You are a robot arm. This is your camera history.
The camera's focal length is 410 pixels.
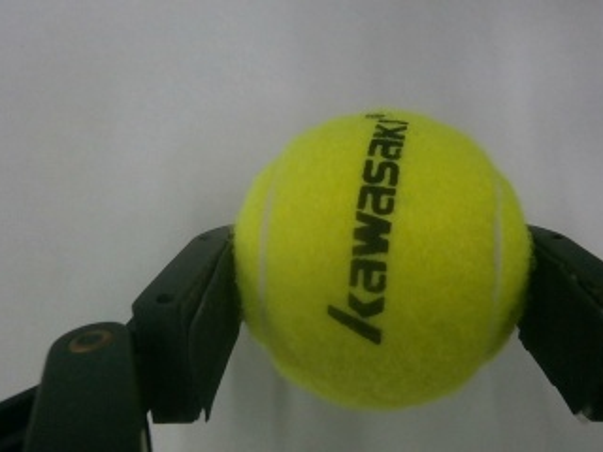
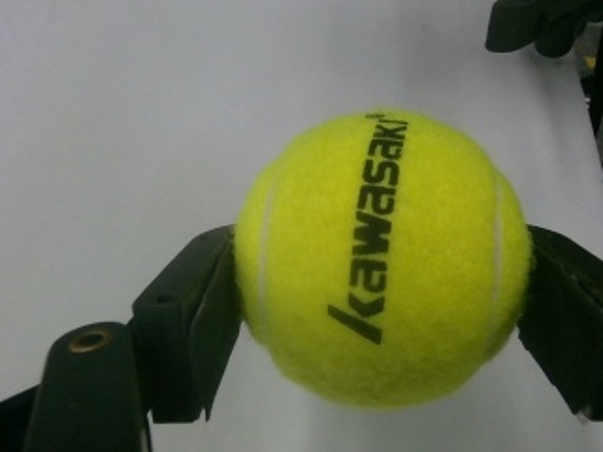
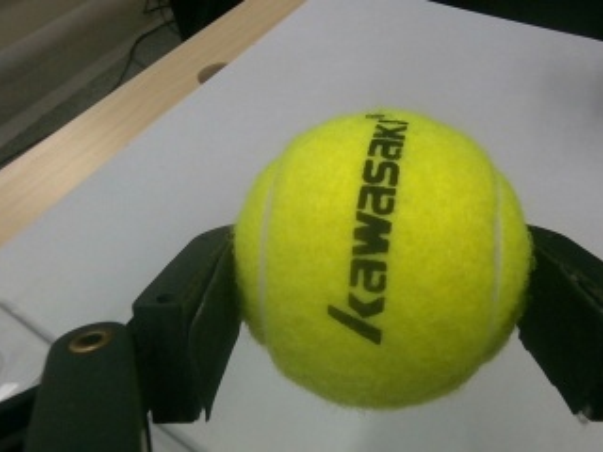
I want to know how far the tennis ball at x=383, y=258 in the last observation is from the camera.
5.7 centimeters.
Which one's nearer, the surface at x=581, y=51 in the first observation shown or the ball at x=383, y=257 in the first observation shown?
The ball at x=383, y=257 in the first observation shown.
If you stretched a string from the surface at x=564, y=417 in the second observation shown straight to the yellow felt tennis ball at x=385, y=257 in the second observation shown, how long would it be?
17.7 centimeters.
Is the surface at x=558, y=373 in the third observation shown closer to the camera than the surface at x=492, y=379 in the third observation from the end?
Yes.
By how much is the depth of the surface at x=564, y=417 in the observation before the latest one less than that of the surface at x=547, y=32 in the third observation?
30.2 centimeters.
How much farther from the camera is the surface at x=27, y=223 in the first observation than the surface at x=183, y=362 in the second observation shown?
5.9 centimeters.
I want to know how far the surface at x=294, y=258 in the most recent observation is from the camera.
6.1 centimeters.
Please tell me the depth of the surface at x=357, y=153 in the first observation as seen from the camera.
6.2 centimeters.
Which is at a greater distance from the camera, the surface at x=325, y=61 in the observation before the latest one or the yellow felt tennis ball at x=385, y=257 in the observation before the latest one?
The surface at x=325, y=61 in the observation before the latest one.
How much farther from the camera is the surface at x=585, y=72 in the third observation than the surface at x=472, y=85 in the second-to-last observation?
15.8 centimeters.
